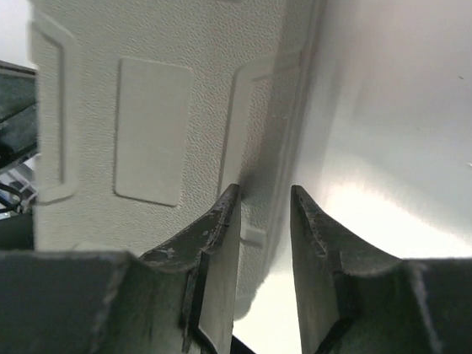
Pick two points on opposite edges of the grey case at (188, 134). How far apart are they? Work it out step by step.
Actual size ≈ 13.4 cm
Edge pixels: (40, 134), (298, 134)
Apparent size = 298 - 40 = 258 px
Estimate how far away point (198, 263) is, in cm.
6.8
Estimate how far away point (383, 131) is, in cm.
16.4
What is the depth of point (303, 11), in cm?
14.4
